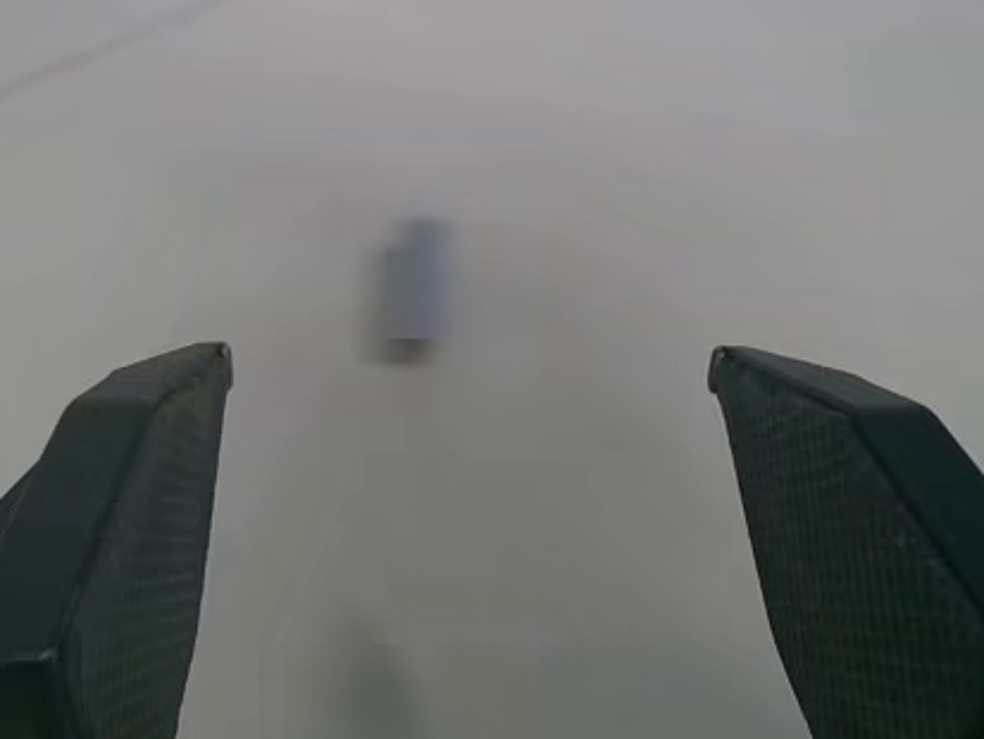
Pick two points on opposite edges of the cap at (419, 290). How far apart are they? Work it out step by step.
Real size ≈ 1.2 cm
Opposite edges: (384, 290), (444, 290)
Size in the image = 444 − 384 = 60 px
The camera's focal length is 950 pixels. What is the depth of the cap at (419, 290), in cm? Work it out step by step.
Distance = focal length × real size / size in the image = 950 × 1.2 / 60 = 19.0 cm
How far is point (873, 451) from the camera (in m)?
0.072
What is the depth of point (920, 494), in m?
0.068
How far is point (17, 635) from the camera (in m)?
0.058
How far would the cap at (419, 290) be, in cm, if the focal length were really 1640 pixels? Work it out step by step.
Distance = focal length × real size / size in the image = 1640 × 1.2 / 60 = 32.8 cm
